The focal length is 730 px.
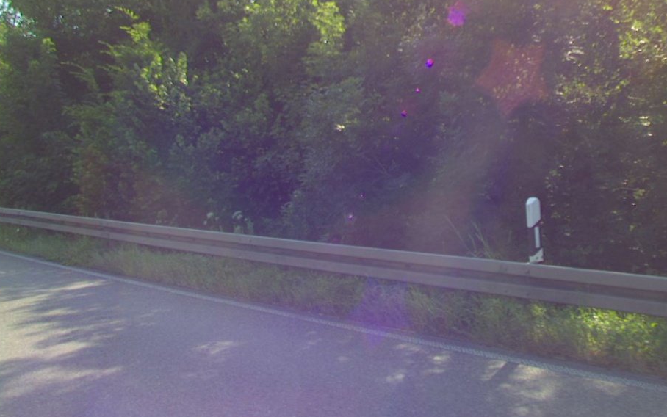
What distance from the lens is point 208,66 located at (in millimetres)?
19108

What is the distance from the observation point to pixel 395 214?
368 inches

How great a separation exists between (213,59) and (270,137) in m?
5.29

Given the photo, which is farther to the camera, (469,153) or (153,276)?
(153,276)

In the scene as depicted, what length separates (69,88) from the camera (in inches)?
856

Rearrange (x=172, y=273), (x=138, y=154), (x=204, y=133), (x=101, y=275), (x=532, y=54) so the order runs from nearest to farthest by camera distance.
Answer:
(x=532, y=54) < (x=172, y=273) < (x=101, y=275) < (x=138, y=154) < (x=204, y=133)

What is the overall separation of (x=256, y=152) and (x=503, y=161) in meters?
5.71

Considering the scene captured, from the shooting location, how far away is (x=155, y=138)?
47.8 feet

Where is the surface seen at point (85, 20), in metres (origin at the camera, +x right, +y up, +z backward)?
(-6.92, 5.13, -20.52)

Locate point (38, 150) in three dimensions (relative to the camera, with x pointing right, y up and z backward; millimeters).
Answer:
(-8376, 1606, -21189)

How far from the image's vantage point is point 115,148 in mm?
14515

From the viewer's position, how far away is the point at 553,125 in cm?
986

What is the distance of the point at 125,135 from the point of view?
45.7ft

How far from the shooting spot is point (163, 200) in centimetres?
1431

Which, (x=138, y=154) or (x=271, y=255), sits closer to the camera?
(x=271, y=255)

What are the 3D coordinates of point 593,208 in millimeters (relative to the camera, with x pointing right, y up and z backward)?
(3562, -4, -9887)

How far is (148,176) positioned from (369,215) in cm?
639

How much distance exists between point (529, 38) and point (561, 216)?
2516mm

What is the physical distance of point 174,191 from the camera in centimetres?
1396

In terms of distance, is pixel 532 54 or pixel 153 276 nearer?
pixel 532 54

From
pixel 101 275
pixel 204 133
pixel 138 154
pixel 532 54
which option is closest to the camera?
pixel 532 54

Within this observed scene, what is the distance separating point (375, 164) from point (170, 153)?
5753 millimetres

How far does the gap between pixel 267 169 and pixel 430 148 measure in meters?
3.94
